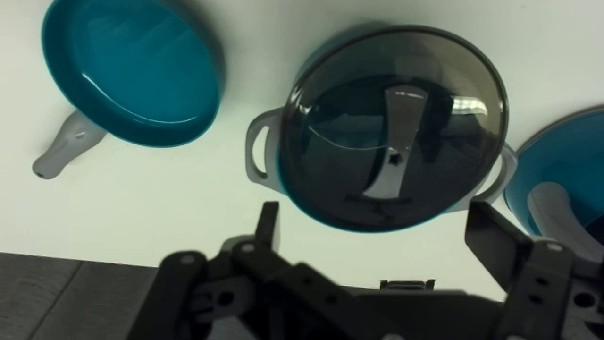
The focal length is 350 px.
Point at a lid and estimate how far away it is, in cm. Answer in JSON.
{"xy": [395, 112], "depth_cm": 16.9}
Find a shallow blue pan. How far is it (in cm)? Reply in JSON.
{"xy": [133, 55], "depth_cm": 24.5}
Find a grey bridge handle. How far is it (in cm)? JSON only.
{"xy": [269, 119], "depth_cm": 17.8}
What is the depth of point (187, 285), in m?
0.096
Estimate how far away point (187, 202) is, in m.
0.347
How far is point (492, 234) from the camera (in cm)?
13.6
